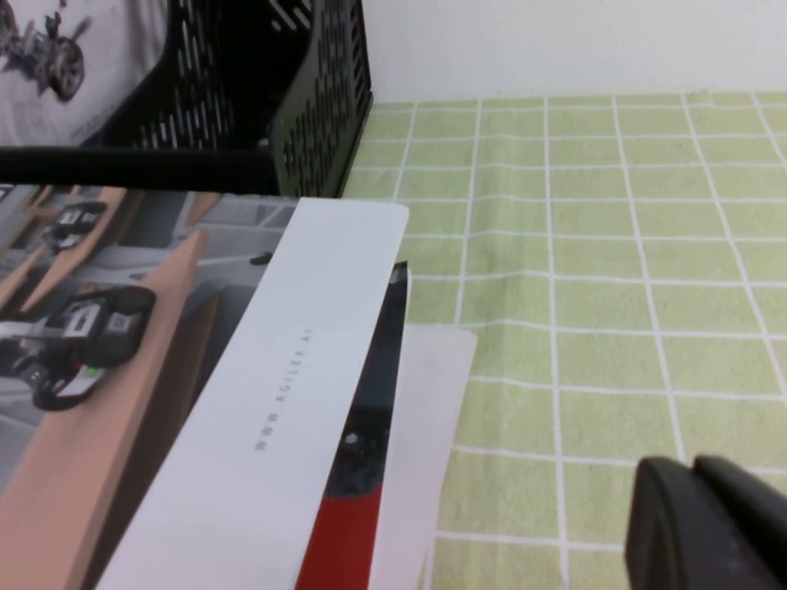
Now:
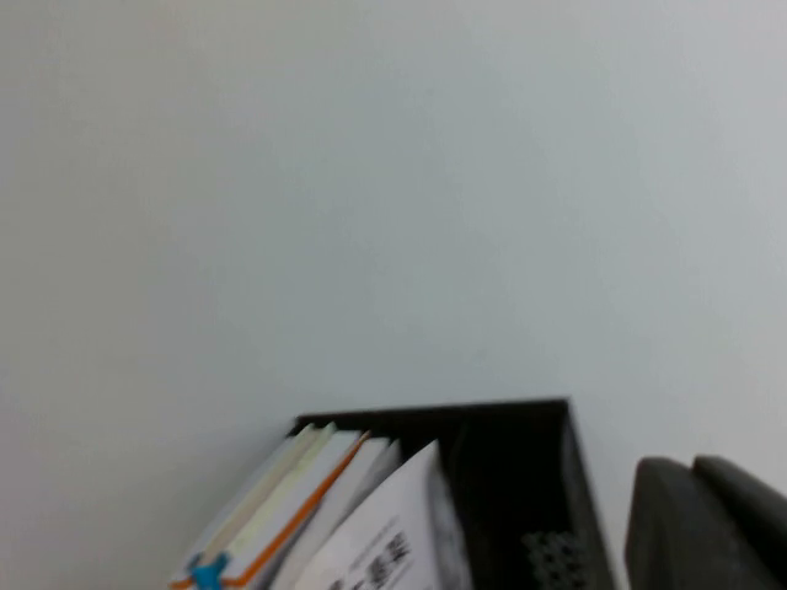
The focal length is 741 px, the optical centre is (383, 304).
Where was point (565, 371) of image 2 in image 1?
out of view
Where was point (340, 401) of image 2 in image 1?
out of view
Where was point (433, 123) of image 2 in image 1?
out of view
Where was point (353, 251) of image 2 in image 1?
out of view
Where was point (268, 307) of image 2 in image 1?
out of view
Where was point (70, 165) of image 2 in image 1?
out of view
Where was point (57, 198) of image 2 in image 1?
out of view
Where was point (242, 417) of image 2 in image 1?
out of view
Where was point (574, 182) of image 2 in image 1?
out of view
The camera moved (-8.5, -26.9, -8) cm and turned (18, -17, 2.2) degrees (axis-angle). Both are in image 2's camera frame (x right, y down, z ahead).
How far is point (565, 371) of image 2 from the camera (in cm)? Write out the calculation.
Same point in image 1: out of view, so can't triangulate
Depth by eye: about 45.5 cm
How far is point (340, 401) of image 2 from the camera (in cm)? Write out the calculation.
Same point in image 1: out of view, so can't triangulate
Depth by eye: about 47.3 cm
